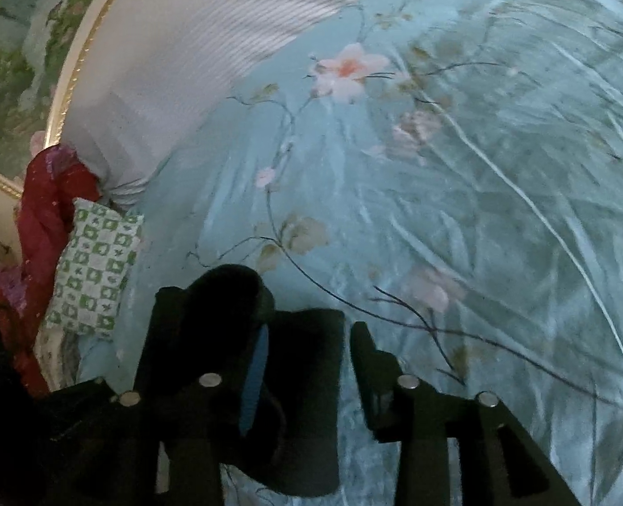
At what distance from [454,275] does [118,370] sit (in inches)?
22.79

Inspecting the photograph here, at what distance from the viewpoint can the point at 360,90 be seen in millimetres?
265

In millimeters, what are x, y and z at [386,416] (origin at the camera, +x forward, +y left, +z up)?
(69, -23, -48)

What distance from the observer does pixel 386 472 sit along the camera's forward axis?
11.8 centimetres

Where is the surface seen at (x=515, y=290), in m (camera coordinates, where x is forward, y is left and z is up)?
(0.111, -0.104, -0.019)

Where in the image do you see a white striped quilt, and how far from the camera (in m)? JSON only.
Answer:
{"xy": [203, 54], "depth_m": 0.362}

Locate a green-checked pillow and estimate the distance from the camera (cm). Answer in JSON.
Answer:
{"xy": [96, 268], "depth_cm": 51.6}

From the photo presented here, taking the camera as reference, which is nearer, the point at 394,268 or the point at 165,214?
the point at 394,268

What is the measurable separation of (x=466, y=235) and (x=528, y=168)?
2.35 inches

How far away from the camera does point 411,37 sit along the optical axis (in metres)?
0.226

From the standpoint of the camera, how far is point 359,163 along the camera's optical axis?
0.760 ft

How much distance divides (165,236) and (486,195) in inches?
19.63

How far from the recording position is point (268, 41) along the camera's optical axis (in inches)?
14.08

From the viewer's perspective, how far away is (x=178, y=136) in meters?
0.514

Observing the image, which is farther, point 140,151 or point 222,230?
point 140,151

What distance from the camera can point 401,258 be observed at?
0.170m

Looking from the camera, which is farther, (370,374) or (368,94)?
(368,94)

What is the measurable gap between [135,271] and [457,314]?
0.618 m

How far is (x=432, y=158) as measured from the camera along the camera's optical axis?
18.1 cm

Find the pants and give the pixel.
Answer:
(305,410)
